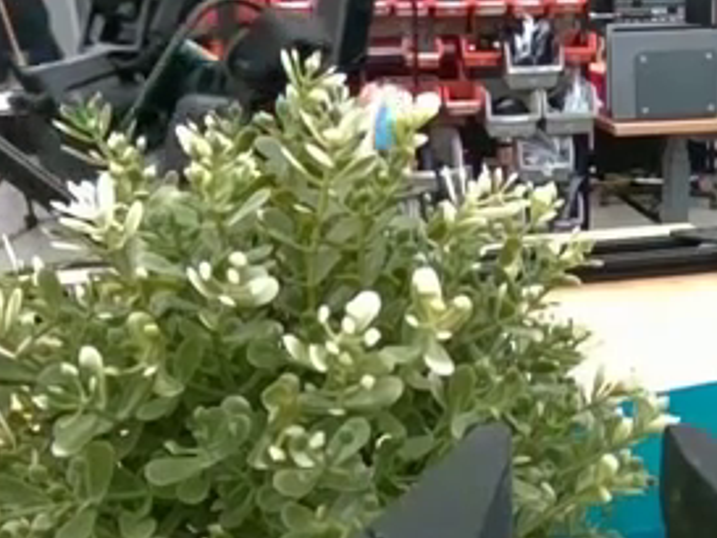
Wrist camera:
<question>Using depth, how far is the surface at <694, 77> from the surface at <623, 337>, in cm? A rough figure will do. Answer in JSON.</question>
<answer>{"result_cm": 160}</answer>
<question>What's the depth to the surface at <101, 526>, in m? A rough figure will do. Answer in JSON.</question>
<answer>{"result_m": 0.17}</answer>
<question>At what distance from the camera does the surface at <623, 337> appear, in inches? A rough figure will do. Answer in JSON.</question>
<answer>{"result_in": 24}</answer>
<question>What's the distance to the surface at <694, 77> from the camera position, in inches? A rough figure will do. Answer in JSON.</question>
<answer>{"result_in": 78}</answer>
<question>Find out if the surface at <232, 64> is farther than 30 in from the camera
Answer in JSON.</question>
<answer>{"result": false}</answer>
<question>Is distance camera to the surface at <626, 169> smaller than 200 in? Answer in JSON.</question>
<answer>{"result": true}</answer>
